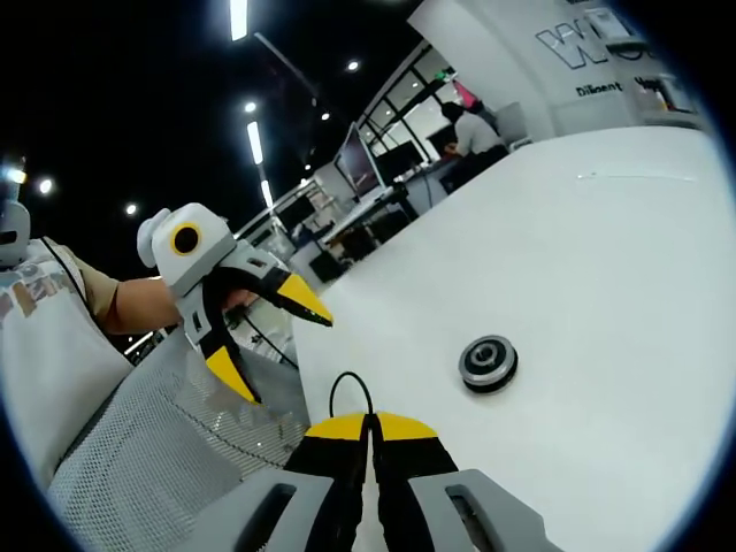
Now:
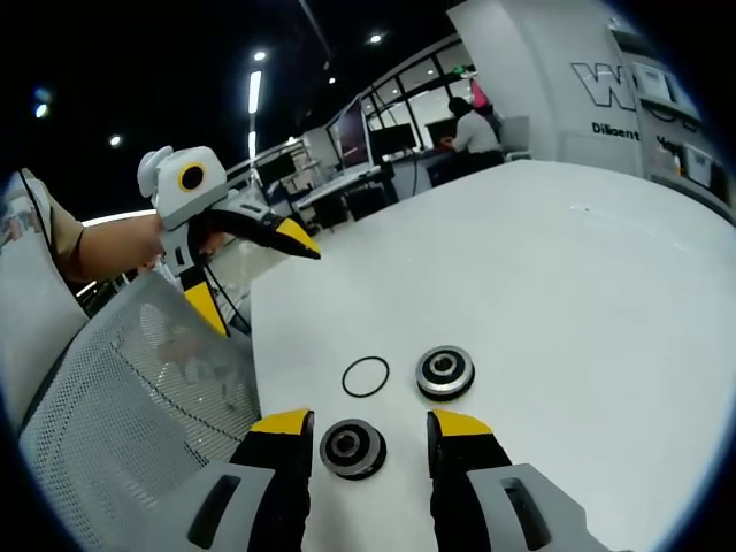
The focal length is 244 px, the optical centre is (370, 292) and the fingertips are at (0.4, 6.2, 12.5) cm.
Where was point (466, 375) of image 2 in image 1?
[508, 360]
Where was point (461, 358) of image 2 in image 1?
[501, 344]
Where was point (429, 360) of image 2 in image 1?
[470, 353]
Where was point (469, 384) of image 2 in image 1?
[514, 368]
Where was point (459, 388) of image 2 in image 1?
[503, 374]
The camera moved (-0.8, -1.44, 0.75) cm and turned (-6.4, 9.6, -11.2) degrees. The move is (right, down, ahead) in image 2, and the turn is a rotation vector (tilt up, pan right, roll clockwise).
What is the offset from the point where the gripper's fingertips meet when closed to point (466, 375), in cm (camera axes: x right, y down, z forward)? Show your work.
In image 1: (508, 360)
Lens distortion: too large to triangulate
Estimated depth: about 15.1 cm
Right of the camera: about 6.5 cm
Down from the camera: about 5.7 cm
From the fingertips = (right, down, depth) - fingertips = (6.5, 5.7, 15.1) - (0.4, 6.2, 12.5) = (6.1, -0.5, 2.6) cm
Between the fingers? no
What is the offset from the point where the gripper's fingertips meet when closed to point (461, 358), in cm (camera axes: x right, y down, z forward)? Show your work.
In image 1: (501, 344)
Lens distortion: too large to triangulate
Estimated depth: about 16.4 cm
Right of the camera: about 6.6 cm
Down from the camera: about 4.8 cm
From the fingertips = (right, down, depth) - fingertips = (6.6, 4.8, 16.4) - (0.4, 6.2, 12.5) = (6.2, -1.4, 3.9) cm
Between the fingers? no
